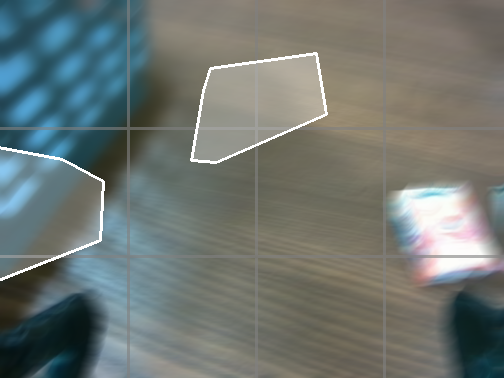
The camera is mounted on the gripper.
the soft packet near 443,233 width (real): 5.5 cm
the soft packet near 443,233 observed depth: 24.6 cm
